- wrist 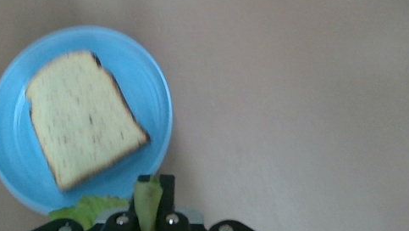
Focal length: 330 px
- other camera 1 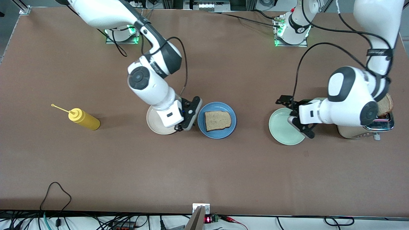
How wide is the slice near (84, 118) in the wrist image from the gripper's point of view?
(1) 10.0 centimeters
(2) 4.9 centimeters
1
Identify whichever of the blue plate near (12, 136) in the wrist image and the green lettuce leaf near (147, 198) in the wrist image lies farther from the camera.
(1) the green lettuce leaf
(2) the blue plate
2
